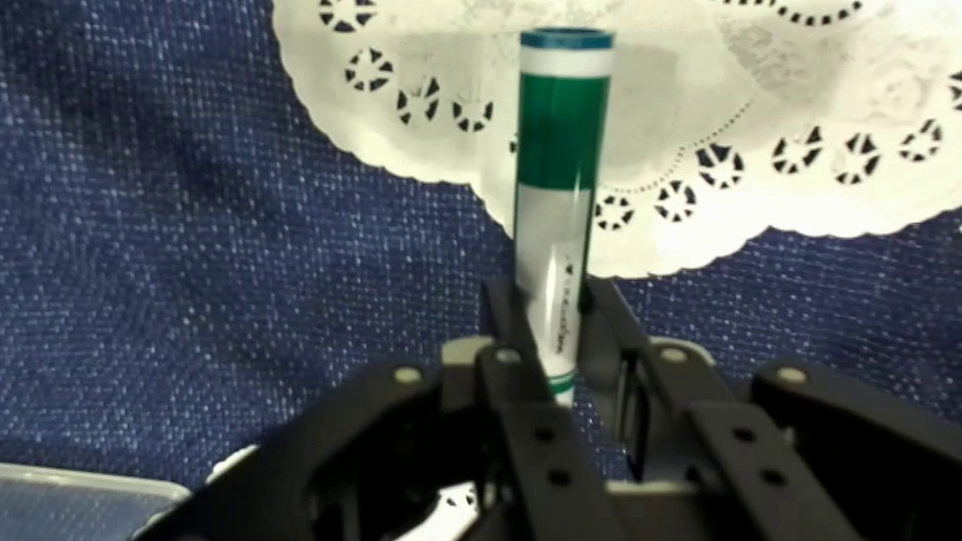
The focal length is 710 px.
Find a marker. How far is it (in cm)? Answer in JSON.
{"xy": [564, 54], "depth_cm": 14.1}
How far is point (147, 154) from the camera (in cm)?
21.0
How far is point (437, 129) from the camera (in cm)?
20.2
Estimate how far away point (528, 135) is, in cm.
15.1
